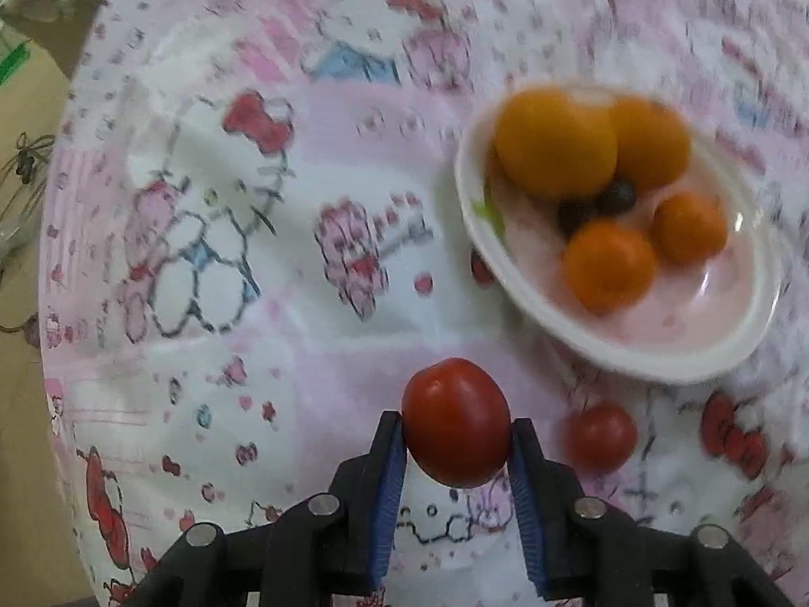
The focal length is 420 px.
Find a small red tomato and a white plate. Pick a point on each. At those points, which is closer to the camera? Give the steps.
Small red tomato: at (458, 422), depth ≈ 11.0 cm
White plate: at (700, 321), depth ≈ 19.6 cm
Compare the depths: 11.0 < 19.6
Closer to the camera: small red tomato
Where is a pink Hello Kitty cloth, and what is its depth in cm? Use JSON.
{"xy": [256, 249], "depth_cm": 16.9}
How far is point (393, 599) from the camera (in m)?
0.14
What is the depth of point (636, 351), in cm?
17.2
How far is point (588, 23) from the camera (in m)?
0.24
